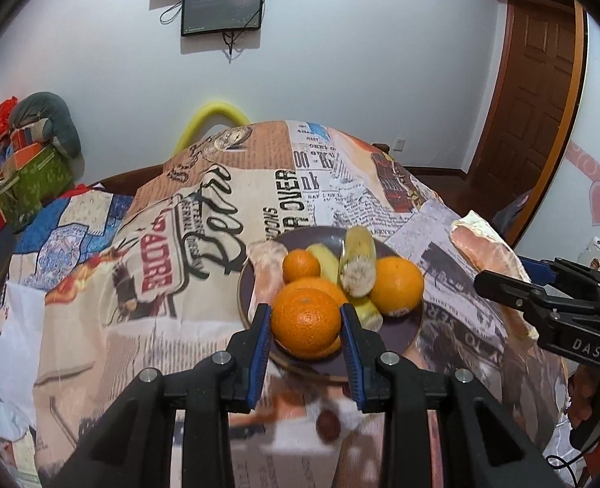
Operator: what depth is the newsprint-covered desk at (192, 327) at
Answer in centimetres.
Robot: 21.0
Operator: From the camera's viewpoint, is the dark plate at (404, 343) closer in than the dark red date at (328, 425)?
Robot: No
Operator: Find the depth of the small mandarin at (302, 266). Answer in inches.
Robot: 8.7
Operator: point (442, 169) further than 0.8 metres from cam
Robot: Yes
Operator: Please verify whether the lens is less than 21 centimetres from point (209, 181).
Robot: No
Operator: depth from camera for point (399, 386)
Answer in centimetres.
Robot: 6.2
